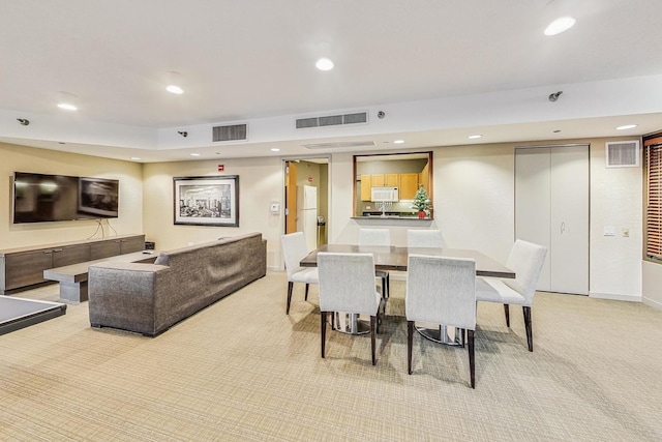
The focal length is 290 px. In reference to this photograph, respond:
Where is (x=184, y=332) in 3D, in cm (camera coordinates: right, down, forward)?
(-150, 115, 293)

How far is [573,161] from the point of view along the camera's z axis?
4.09 m

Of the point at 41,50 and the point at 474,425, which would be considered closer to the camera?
the point at 474,425

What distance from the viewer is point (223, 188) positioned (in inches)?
229

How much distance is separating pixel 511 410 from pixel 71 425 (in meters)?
2.72

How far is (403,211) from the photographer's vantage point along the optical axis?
23.7ft

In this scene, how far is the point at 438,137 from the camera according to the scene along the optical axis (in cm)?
392

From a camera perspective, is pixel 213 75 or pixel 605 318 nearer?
pixel 213 75

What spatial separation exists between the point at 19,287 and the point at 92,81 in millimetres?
3346

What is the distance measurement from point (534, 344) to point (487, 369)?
0.77m

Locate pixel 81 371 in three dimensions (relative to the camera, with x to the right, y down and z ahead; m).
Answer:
(-1.97, 1.18, 2.25)

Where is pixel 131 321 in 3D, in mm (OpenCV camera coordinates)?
(-1983, 999, 2846)

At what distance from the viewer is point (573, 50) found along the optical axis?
2.31m

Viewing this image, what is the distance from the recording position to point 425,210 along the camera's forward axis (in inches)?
184

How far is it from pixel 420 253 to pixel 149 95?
11.8 ft

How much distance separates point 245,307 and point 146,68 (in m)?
2.77

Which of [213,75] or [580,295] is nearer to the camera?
[213,75]

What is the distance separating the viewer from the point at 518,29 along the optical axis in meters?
2.04

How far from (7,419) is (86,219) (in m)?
4.55

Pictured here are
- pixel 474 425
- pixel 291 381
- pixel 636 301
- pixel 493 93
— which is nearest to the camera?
pixel 474 425

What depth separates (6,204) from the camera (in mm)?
4316

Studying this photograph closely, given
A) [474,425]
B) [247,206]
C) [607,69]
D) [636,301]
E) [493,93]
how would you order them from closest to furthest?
[474,425]
[607,69]
[493,93]
[636,301]
[247,206]

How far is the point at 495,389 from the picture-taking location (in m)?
2.06
